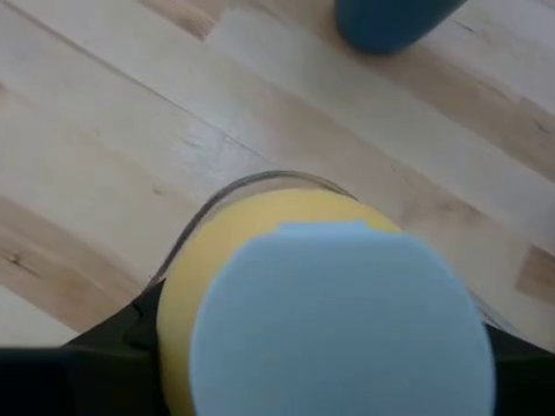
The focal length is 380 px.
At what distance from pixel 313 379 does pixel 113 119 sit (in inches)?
7.82

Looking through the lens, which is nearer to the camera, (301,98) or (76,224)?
(76,224)

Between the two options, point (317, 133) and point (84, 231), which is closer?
point (84, 231)

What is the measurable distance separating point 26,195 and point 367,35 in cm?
21.4

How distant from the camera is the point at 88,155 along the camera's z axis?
0.200 m

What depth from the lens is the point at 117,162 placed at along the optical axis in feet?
0.664

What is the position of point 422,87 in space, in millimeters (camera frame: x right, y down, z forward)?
(92, -77, 249)

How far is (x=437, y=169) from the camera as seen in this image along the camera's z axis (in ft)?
0.788

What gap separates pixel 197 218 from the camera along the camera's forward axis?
0.676ft

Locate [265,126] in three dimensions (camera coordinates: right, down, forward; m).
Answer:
(-0.008, -0.048, 0.223)

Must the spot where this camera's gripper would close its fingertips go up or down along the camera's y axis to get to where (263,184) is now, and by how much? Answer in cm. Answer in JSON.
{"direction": "up", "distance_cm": 3.3}

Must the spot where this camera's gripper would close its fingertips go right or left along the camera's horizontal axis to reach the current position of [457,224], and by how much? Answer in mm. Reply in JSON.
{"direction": "right", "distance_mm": 107}

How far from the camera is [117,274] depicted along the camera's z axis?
0.630 ft

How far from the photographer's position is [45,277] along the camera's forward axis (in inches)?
7.27

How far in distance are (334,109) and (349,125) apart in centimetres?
1.4

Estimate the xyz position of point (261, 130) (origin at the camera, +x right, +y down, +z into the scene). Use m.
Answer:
(-0.010, -0.046, 0.222)

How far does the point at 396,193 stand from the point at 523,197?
8.4 cm

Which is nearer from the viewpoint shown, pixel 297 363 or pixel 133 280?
pixel 297 363

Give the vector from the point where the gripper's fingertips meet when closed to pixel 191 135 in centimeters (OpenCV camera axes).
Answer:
(-5.0, -6.1, 10.4)

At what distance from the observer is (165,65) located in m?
0.218

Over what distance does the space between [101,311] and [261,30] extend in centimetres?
19.0

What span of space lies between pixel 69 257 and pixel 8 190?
0.050 m

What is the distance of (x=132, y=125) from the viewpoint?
8.18 inches

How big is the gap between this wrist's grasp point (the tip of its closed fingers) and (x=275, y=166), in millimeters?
119

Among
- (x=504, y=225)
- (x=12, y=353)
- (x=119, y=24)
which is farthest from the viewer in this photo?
(x=504, y=225)

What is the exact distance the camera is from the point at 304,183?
222 millimetres

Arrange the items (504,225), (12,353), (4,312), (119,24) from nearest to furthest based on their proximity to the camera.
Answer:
1. (12,353)
2. (4,312)
3. (119,24)
4. (504,225)
